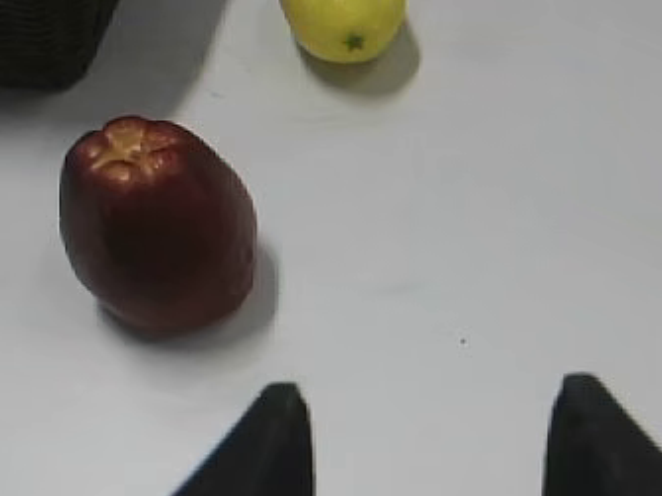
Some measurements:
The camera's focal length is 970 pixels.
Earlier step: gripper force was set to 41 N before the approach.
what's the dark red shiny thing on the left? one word apple
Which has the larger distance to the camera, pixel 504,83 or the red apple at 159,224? Pixel 504,83
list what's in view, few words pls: red apple, yellow fruit, dark woven object, gripper fingers
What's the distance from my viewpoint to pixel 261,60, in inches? 18.1 inches
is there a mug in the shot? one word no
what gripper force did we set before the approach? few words 41 N
